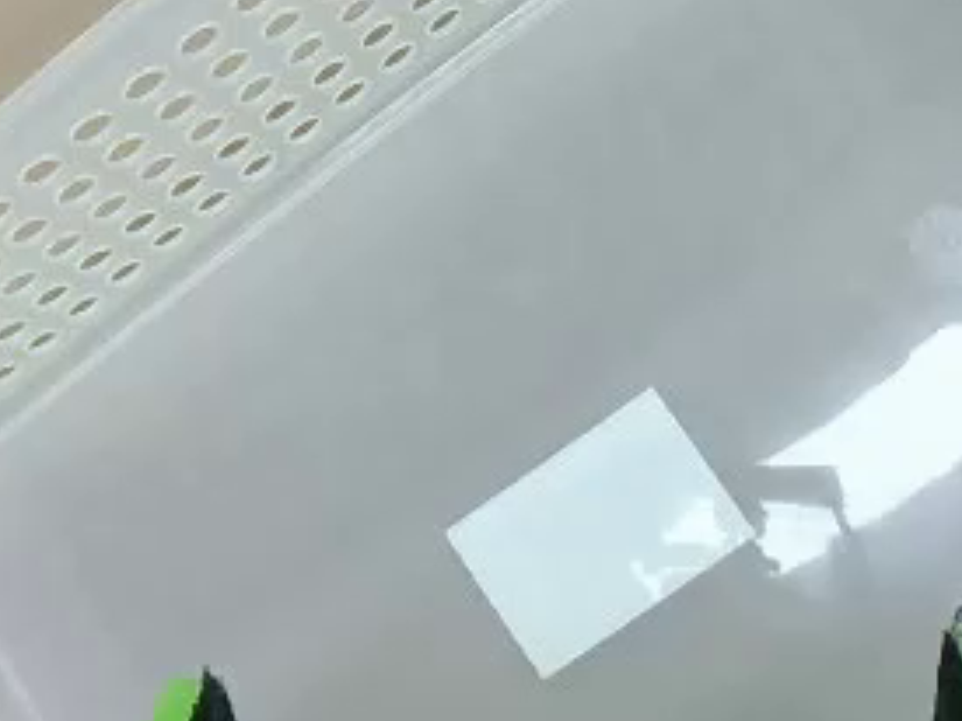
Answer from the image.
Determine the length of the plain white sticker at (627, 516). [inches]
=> close to 2.0 inches
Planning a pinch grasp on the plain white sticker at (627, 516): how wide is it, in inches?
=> That'd be about 1.4 inches.
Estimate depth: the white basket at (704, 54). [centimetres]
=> 25.2 centimetres, roughly.
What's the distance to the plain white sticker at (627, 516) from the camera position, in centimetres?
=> The depth is 24.2 centimetres.
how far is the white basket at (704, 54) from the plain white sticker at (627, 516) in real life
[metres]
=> 0.093 metres or so.
